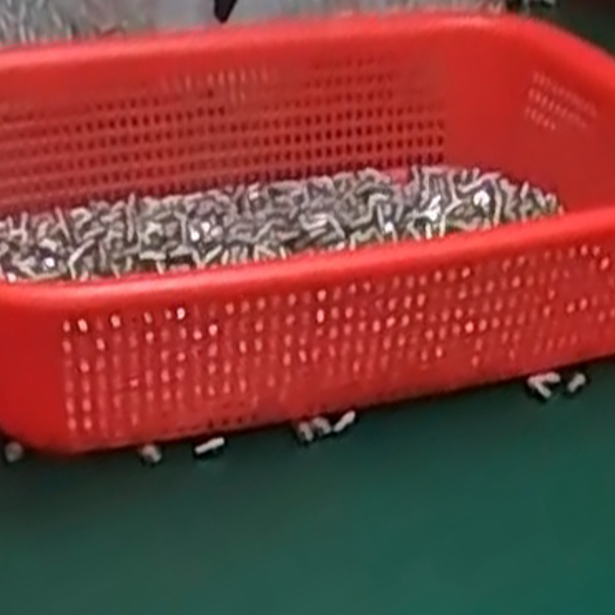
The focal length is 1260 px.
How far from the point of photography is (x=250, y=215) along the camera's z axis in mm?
542

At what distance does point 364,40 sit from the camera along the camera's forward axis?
55.5 centimetres

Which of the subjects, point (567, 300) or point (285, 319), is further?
point (567, 300)

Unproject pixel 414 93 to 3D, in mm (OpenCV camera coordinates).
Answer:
(48, -95, 572)

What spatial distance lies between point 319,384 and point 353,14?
213 mm

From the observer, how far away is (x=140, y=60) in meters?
0.527

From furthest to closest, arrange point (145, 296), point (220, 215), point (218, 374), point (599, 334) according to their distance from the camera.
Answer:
point (220, 215), point (599, 334), point (218, 374), point (145, 296)

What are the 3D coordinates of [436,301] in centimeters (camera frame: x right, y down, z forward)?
(4.1, -0.2, 40.1)

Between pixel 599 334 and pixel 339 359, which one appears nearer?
pixel 339 359

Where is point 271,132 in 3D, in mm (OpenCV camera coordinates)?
(-16, -76, 559)

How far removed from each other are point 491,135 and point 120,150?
0.170 m

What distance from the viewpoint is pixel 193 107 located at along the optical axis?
1.781ft

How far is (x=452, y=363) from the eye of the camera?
1.384 ft

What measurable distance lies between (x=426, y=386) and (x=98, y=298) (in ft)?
0.417

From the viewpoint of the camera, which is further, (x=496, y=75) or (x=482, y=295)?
(x=496, y=75)

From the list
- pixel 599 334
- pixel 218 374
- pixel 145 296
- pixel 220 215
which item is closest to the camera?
pixel 145 296

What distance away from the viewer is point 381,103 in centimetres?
57.0

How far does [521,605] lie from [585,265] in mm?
143

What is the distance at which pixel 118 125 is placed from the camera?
53.2 cm

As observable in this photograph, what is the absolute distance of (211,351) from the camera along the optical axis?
0.383 m

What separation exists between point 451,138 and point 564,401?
0.607ft

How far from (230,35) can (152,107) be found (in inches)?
1.90

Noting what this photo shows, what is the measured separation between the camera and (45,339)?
360 millimetres
